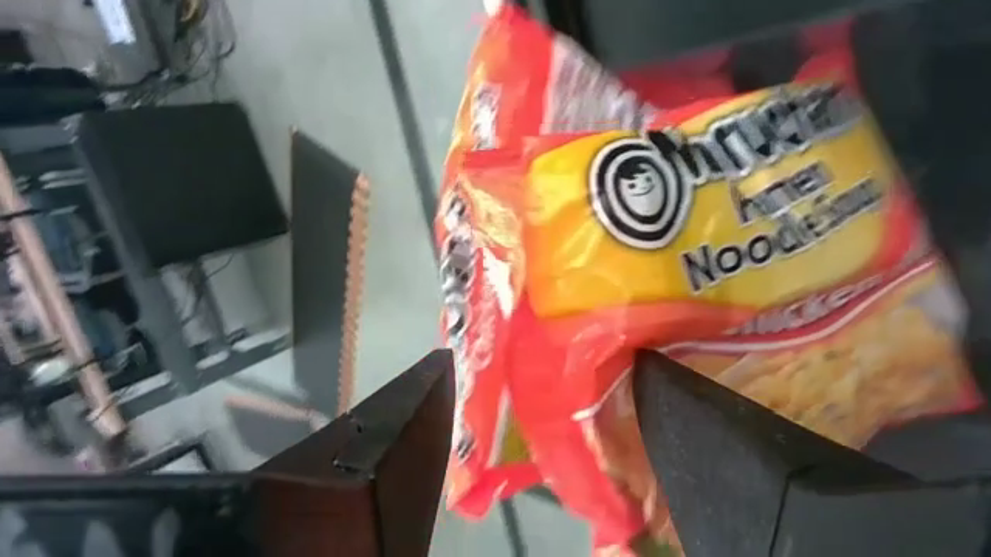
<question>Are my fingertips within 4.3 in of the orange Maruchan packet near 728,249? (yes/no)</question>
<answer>Yes</answer>
